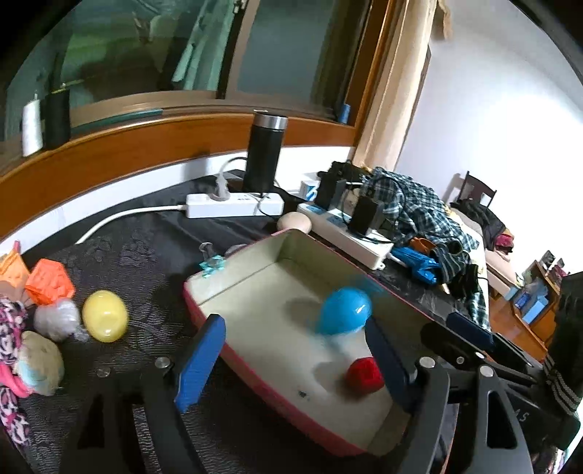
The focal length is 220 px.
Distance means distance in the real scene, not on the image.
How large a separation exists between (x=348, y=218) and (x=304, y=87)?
77.0cm

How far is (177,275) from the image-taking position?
267mm

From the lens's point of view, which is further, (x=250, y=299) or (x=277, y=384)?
(x=250, y=299)

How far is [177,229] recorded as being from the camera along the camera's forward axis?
13.34 inches

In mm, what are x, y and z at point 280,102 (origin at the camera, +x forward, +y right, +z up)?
(693, -54, 571)

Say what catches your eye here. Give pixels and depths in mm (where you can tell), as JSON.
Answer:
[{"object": "orange paper cube", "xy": [49, 282]}, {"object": "red pom-pom", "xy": [364, 375], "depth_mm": 186}, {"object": "grey ball", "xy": [57, 321]}, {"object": "blue ball", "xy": [344, 315], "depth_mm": 234}, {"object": "teal binder clip", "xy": [213, 263], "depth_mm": 222}, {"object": "beige egg", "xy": [293, 221], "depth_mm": 379}]

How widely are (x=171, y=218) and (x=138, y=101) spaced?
33.9 cm

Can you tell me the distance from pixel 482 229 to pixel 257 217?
214.2 centimetres

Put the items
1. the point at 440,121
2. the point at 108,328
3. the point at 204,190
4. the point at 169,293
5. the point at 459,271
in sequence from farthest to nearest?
the point at 440,121 → the point at 204,190 → the point at 459,271 → the point at 169,293 → the point at 108,328

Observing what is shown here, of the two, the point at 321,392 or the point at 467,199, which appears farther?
the point at 467,199

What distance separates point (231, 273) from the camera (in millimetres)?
259

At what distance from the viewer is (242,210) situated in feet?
1.329

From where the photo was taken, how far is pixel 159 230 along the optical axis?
1.066 feet

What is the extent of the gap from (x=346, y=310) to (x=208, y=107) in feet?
1.981

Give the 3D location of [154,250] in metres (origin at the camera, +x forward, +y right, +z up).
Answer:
(0.289, -0.210, 0.009)

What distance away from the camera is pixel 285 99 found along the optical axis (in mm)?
708

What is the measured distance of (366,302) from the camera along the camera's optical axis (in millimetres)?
244

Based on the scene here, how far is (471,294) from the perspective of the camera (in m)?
0.356
